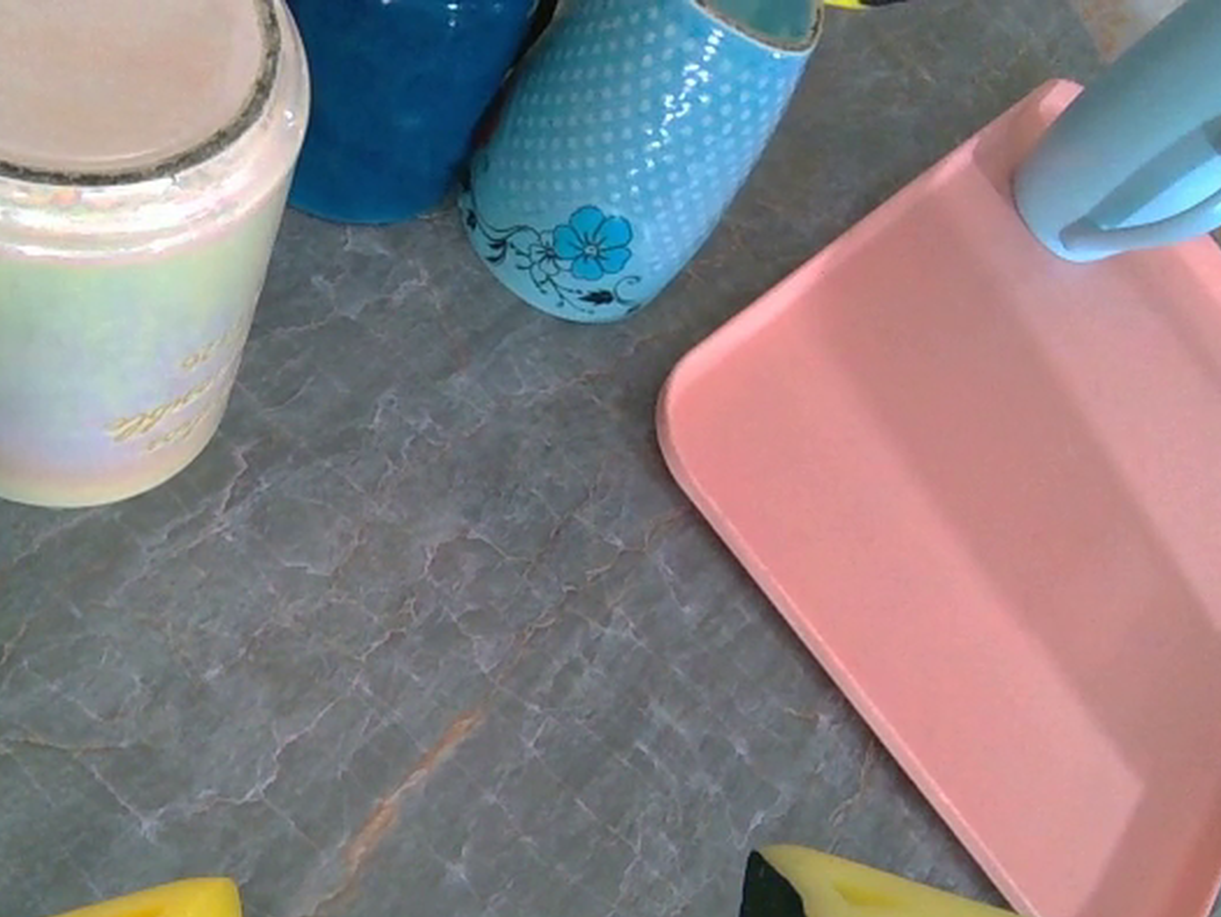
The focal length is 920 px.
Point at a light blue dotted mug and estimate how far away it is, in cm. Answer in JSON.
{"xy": [641, 114], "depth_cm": 24.2}
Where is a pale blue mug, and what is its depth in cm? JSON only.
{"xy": [1131, 168], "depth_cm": 38.0}
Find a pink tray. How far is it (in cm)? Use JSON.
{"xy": [957, 442], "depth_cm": 36.4}
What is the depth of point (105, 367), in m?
0.17
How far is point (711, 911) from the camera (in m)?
0.26
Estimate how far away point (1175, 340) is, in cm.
44.9
